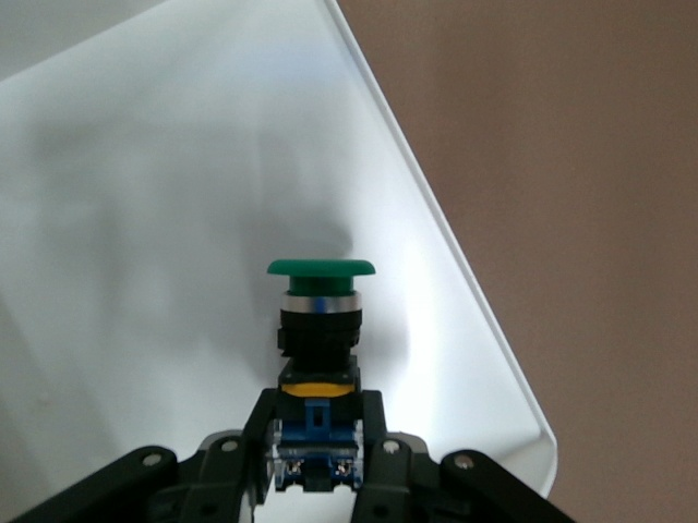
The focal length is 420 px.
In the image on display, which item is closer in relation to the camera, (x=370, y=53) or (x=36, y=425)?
(x=36, y=425)

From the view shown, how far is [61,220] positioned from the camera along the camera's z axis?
0.212 m

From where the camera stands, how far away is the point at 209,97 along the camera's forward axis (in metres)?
0.214

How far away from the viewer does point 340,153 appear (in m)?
0.223

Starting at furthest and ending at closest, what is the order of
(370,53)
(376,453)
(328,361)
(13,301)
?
(370,53), (13,301), (328,361), (376,453)

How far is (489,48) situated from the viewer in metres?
0.257

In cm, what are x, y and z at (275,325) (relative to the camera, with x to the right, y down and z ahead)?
(-4.0, 3.3, 22.4)

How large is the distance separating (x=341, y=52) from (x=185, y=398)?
199 mm

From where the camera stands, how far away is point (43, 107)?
0.208m

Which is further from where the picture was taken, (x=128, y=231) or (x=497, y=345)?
(x=497, y=345)

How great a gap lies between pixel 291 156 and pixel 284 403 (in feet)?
0.434

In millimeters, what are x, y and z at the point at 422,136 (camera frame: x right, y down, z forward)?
(43, -77, 255)

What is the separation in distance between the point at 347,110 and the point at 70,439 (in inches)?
8.84

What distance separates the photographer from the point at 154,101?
0.694 ft

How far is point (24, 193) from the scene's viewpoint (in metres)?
0.209

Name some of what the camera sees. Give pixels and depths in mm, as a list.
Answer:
- button [319, 328]: 141 mm

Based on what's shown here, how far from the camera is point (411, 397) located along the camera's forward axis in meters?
0.235

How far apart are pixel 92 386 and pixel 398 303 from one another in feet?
0.549
